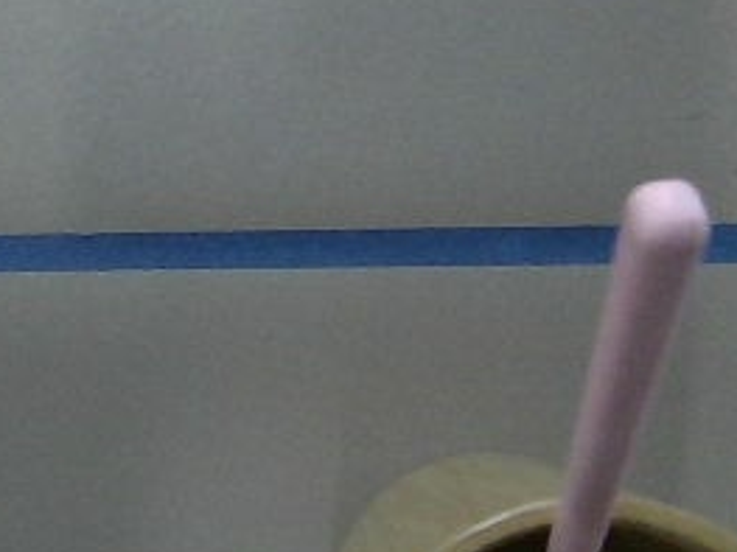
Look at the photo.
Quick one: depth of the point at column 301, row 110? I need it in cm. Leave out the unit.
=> 34.9
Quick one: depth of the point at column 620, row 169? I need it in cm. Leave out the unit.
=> 35.3
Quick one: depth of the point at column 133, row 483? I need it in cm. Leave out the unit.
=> 34.2
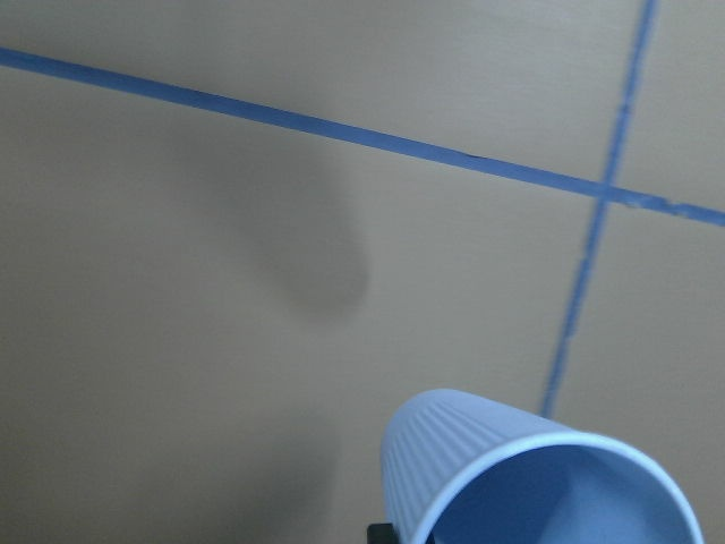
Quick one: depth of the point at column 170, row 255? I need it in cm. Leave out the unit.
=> 32.6
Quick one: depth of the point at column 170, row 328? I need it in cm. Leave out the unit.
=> 33.1
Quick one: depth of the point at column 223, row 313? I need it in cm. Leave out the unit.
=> 33.4
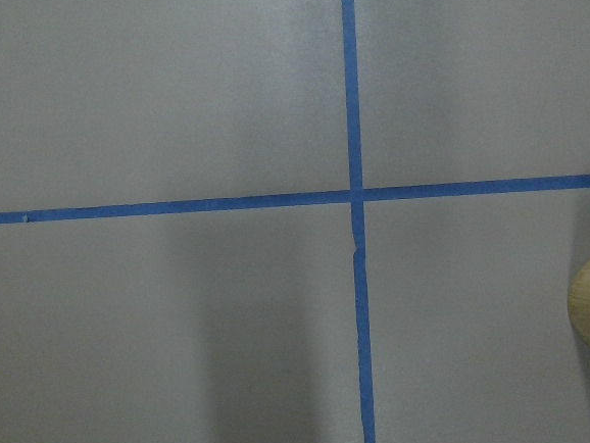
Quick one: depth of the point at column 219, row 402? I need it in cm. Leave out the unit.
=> 38.7
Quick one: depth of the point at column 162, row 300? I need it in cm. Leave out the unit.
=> 39.6
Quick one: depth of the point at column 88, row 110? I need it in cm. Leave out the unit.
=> 41.0
